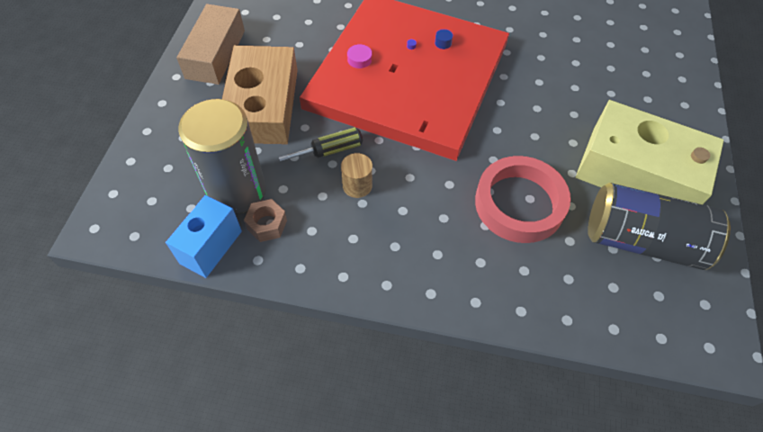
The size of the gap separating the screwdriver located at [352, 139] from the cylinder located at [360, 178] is 30 millimeters.
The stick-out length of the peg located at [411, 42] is 7 millimeters.
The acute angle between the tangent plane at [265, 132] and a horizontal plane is 90 degrees.
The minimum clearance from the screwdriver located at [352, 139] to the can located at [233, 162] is 26 millimeters.
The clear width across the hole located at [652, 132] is 35 millimeters.
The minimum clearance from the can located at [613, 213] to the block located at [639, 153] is 9 millimeters.
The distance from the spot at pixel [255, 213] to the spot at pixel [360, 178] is 121 millimeters.
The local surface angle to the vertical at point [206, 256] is 0 degrees.
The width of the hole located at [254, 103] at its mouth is 26 millimeters.
